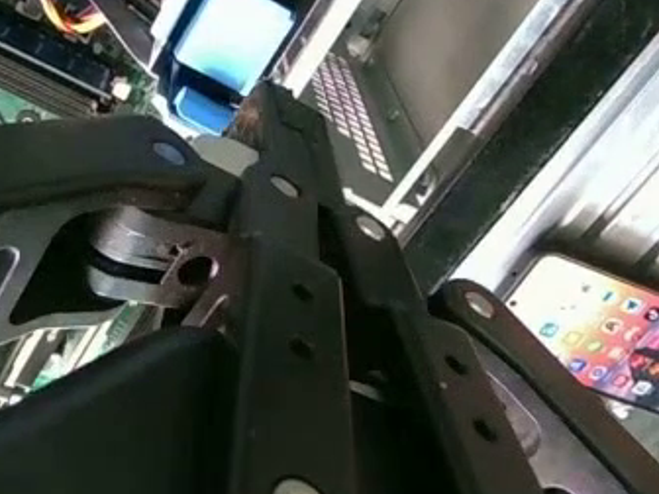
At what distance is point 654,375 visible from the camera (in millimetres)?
498

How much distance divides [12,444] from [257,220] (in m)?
0.052

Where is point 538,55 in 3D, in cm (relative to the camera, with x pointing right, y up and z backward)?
(5.1, 4.7, -19.7)

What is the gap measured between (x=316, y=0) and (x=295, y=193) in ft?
0.308

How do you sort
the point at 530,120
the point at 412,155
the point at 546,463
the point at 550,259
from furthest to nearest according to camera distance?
the point at 550,259, the point at 412,155, the point at 530,120, the point at 546,463

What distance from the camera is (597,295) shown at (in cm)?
45.5

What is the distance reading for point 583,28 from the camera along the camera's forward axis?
0.190m

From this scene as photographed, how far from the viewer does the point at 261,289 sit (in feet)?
0.295

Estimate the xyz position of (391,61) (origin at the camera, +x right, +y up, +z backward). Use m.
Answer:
(0.026, 0.079, -0.333)

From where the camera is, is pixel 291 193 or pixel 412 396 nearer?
pixel 412 396

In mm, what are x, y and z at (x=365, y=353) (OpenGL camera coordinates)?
(5, -14, -108)

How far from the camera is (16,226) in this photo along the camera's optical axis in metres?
0.089

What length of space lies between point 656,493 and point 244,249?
5.8 centimetres

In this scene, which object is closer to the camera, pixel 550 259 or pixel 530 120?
pixel 530 120

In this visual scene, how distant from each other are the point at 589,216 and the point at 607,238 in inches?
0.76

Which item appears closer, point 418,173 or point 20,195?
point 20,195

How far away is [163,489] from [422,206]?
0.514 feet

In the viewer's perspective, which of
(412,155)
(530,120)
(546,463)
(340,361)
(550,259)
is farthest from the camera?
(550,259)

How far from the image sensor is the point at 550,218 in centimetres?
43.7

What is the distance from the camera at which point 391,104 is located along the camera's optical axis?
30.8 centimetres

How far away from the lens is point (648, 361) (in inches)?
19.33

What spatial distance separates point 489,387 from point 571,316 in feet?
1.255

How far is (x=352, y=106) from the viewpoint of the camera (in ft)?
0.975
